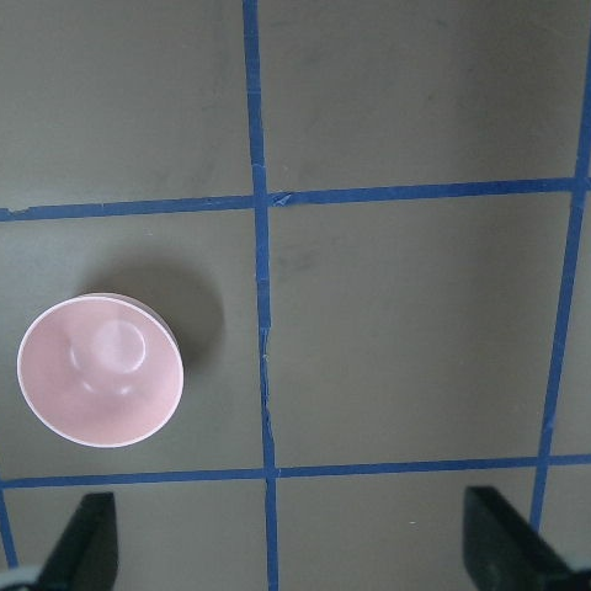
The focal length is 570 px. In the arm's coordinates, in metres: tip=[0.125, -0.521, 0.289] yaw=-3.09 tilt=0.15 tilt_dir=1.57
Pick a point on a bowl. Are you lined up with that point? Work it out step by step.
Bowl: pixel (100, 368)
Where the gripper would land: (263, 277)
Error right in the picture ≈ -0.134 m
Error up in the picture ≈ -0.073 m
Picture right, in the arm's axes = (cos(yaw), sin(yaw)) = (cos(-3.09), sin(-3.09)) = (-0.999, -0.052)
Picture up, in the arm's axes = (-sin(yaw), cos(yaw)) = (0.052, -0.999)
Move = error right · picture right + error up · picture up = -0.134 · (-0.999, -0.052) + (-0.073) · (0.052, -0.999) = (0.130, 0.080) m
Goal = tip + move = (0.125, -0.521) + (0.130, 0.080) = (0.255, -0.441) m
Distance to move = √(0.130² + 0.080²) = 0.153 m
Lined up (within 0.02 m)? 0.153 ≥ 0.02, so no
